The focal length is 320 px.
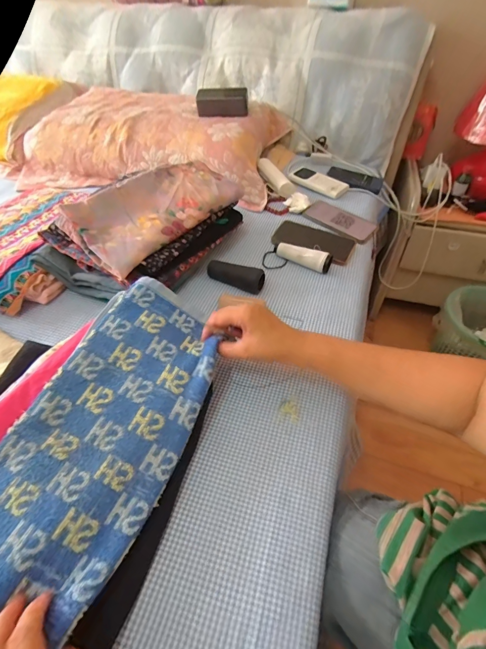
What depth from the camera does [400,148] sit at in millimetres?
985

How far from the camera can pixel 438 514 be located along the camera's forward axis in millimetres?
348

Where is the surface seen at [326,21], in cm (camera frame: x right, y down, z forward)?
(22.2, -80.1, 84.7)

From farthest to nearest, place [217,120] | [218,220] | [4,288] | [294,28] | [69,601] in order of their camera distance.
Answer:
[294,28] > [217,120] > [218,220] > [4,288] > [69,601]

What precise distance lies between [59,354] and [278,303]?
1.111ft

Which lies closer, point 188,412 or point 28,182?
point 188,412

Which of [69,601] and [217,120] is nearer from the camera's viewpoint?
[69,601]

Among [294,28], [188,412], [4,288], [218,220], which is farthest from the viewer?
[294,28]

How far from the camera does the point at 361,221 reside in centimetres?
72.3

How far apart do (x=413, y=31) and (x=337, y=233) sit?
1.886 ft

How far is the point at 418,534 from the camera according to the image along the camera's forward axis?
0.325 metres

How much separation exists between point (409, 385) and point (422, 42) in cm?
92.3

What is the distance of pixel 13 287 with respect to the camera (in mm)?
511

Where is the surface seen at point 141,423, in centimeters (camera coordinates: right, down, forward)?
(-11.1, 10.8, 35.1)

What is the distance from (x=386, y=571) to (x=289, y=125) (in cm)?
99.6

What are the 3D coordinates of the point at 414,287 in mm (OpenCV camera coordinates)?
(563, -121, 1052)

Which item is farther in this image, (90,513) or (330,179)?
(330,179)

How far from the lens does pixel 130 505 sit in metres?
0.314

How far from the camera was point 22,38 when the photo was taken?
105.5 cm

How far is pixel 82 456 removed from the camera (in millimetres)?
327

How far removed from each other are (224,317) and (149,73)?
39.49 inches

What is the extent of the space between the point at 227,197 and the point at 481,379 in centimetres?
49.1

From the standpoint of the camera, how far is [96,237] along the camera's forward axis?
504mm
